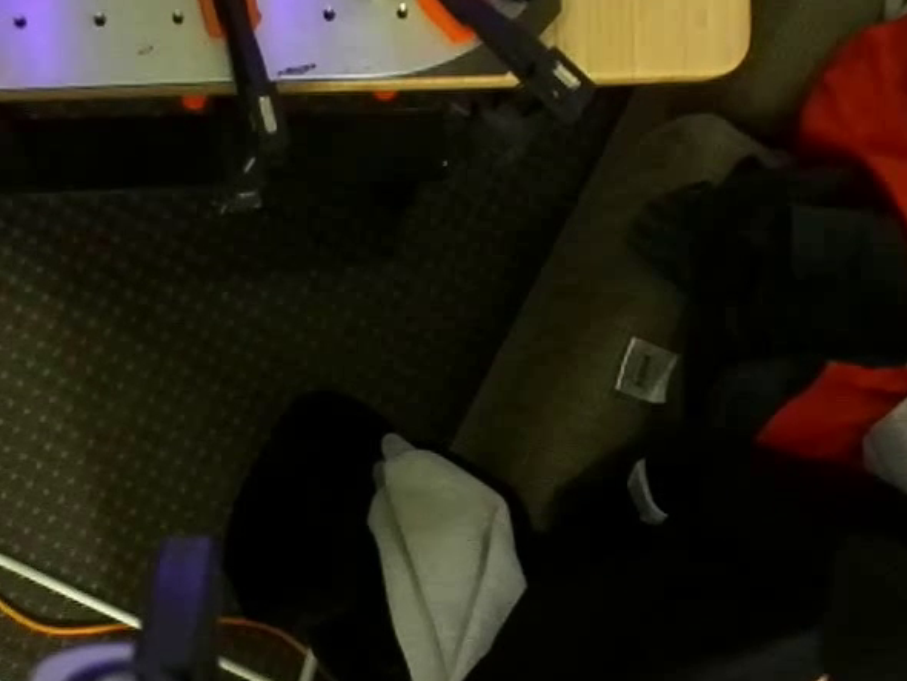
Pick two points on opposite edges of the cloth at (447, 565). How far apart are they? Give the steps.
Physical size ≈ 9.4 cm
Edges: (384, 580), (513, 550)
Apparent size = √((513 − 384)² + (580 − 550)²) = 132 px
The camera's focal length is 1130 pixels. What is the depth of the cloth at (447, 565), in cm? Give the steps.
Depth = focal length × physical size ÷ apparent size = 1130 × 9.4 ÷ 132 = 80.5 cm
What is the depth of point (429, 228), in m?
1.358
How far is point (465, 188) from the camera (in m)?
1.361
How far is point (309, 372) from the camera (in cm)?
135.0
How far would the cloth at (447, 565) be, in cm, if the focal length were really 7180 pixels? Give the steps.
Depth = focal length × physical size ÷ apparent size = 7180 × 9.4 ÷ 132 = 511.3 cm
